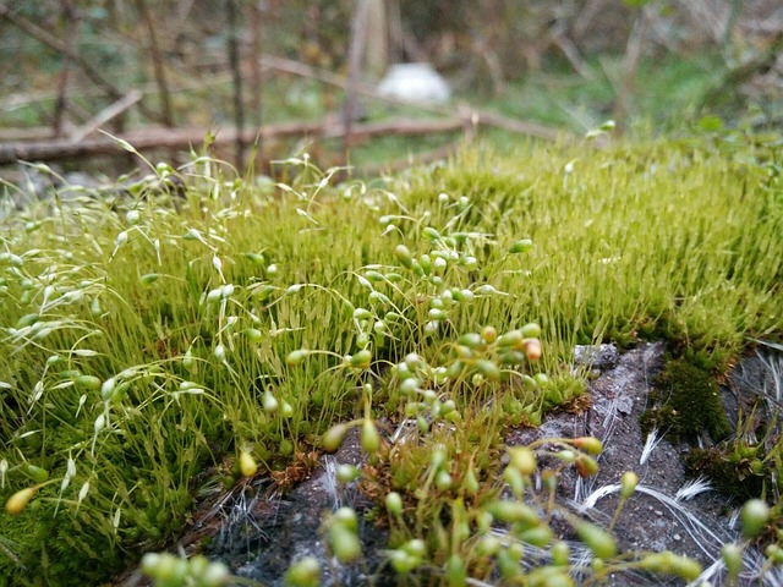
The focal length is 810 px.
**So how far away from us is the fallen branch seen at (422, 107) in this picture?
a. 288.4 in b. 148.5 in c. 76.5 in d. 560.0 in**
c.

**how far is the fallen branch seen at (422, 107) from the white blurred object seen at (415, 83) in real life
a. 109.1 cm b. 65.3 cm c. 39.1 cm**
b.

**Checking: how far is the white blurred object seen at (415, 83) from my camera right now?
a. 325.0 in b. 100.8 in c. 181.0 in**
b.

